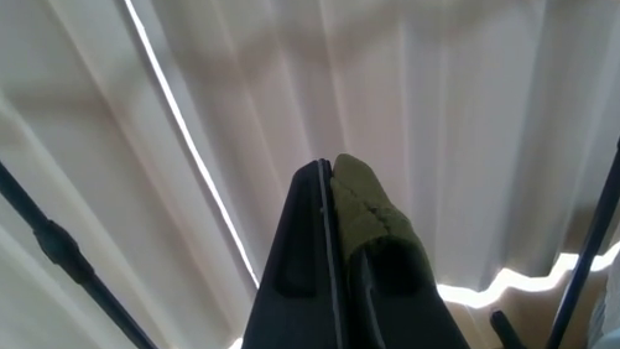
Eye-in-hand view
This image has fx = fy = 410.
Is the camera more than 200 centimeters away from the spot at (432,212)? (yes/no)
No.
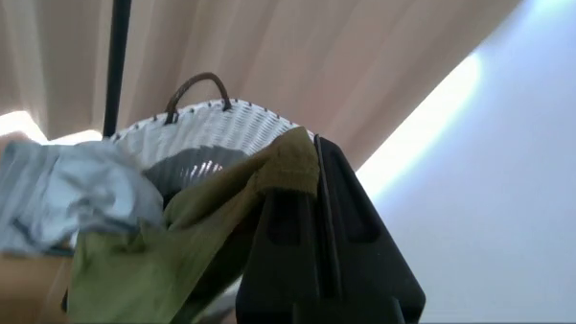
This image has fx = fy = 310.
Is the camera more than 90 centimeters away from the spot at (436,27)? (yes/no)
No.
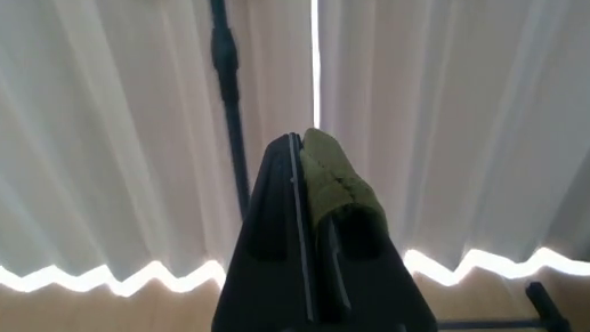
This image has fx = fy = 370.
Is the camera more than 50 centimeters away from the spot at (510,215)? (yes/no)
Yes.
